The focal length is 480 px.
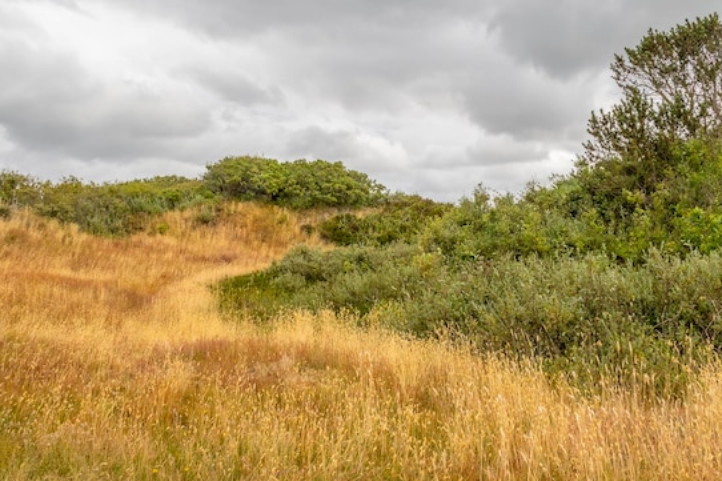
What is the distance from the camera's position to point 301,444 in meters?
4.37

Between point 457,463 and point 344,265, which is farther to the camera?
point 344,265

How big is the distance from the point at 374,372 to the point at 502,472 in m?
2.98

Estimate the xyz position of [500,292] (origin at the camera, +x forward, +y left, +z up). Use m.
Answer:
(8.81, -2.53, -0.94)

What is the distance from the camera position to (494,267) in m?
10.6

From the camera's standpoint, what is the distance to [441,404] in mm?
5424

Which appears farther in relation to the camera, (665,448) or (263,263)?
(263,263)

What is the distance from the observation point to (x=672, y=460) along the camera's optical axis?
336 cm

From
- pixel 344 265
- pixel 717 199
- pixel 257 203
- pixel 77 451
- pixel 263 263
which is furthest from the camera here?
pixel 257 203

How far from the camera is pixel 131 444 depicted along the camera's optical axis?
14.2 feet

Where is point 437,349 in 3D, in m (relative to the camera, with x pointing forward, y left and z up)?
(7.13, -1.12, -1.60)

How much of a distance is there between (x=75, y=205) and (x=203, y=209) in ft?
20.4

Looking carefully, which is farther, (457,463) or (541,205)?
(541,205)

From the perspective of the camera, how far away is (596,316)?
7074mm

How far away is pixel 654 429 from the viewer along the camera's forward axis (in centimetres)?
387

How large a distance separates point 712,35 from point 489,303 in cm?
1318

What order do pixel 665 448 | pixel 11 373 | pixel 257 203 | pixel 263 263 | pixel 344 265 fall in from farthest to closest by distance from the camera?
1. pixel 257 203
2. pixel 263 263
3. pixel 344 265
4. pixel 11 373
5. pixel 665 448

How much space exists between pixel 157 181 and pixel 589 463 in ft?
119

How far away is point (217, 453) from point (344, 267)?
12.0 m

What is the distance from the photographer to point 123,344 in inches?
327

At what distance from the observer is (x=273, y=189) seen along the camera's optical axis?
29.9 m

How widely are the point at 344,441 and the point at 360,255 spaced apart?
12484mm

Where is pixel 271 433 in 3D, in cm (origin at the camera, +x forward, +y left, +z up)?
(450, 83, -179)
